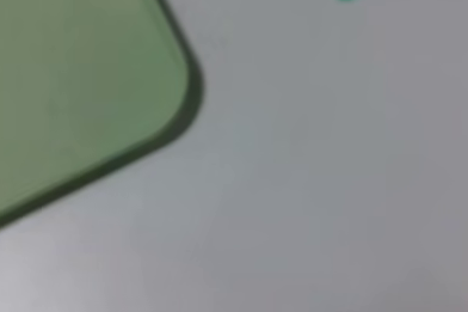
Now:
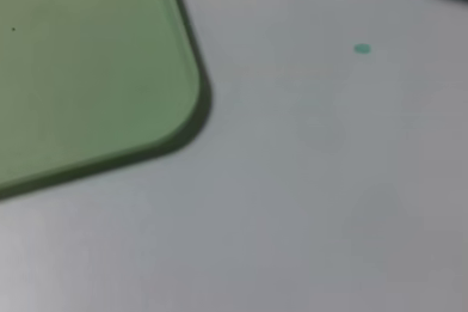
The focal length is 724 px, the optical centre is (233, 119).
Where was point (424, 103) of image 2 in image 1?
[418, 42]
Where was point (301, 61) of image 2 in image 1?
[286, 22]
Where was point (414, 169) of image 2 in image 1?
[418, 112]
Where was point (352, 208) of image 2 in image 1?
[362, 164]
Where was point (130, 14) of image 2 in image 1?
[106, 6]
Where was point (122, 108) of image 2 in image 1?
[115, 105]
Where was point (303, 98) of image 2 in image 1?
[295, 60]
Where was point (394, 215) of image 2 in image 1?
[405, 164]
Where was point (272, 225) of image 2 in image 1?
[285, 195]
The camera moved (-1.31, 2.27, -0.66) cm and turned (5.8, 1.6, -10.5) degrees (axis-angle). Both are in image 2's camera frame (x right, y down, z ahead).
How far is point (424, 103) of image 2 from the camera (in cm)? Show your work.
Same point in image 1: (418, 42)
Lens distortion: small
With the camera's turn undone = (418, 42) rotated by (-5.8, -1.6, 10.5) degrees = (400, 148)
Disparity in y = 148 - 103 = 45 px
Pixels from centre = 148 - 119 = 29 px
Depth = (focal length × move down - pixels from centre × move ahead) / disparity = (724 × 2.27 - 29 × (-0.66)) / 45 = (1643.48 - (-19.14)) / 45 = 1662.62 / 45 = 36.9 cm
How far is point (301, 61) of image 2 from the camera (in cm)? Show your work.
Same point in image 1: (286, 22)
Lens distortion: small
With the camera's turn undone = (286, 22) rotated by (-5.8, -1.6, 10.5) degrees = (275, 105)
Disparity in y = 105 - 61 = 44 px
Pixels from centre = 105 - 119 = -14 px
Depth = (focal length × move down - pixels from centre × move ahead) / disparity = (724 × 2.27 - (-14) × (-0.66)) / 44 = (1643.48 - 9.24) / 44 = 1634.24 / 44 = 37.1 cm
